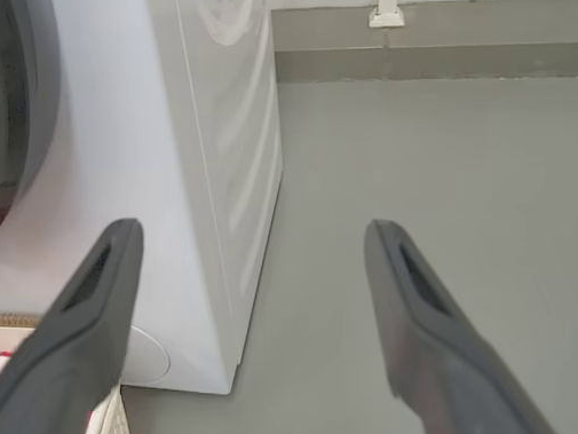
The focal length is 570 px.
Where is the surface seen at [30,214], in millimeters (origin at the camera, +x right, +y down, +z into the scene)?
(-221, -1, 466)

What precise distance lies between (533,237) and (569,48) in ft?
1.677

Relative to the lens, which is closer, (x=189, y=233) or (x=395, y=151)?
(x=189, y=233)

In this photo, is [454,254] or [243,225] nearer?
[243,225]

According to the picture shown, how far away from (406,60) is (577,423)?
0.746 meters

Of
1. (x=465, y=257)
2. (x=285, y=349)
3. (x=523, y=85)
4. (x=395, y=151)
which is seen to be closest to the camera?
(x=285, y=349)

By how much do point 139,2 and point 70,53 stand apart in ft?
0.214

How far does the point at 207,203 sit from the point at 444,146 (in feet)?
1.929

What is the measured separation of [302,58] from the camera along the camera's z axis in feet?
3.735

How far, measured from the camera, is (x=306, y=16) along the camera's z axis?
1236mm

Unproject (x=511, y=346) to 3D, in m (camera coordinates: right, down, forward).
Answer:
(0.241, 0.138, 0.663)

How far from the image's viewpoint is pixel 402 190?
0.884m

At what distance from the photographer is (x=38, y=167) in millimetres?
416

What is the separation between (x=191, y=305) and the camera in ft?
1.694

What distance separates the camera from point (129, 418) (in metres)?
0.617

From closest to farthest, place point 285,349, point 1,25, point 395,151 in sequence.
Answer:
point 1,25 → point 285,349 → point 395,151

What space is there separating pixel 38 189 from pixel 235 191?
0.211 meters

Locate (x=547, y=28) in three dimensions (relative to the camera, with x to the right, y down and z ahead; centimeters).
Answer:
(52.2, -38.3, 114.4)

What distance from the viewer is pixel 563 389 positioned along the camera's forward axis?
62.1 cm

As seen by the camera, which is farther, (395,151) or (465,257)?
(395,151)

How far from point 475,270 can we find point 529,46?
574 millimetres

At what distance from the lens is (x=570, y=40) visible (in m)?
1.094

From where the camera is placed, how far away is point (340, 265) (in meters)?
0.774
